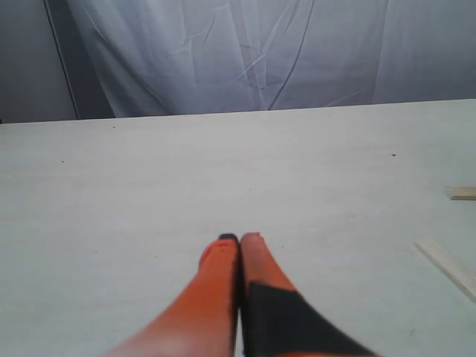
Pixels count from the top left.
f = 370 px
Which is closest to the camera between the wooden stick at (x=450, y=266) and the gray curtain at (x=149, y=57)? the wooden stick
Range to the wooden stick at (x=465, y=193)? about 448 mm
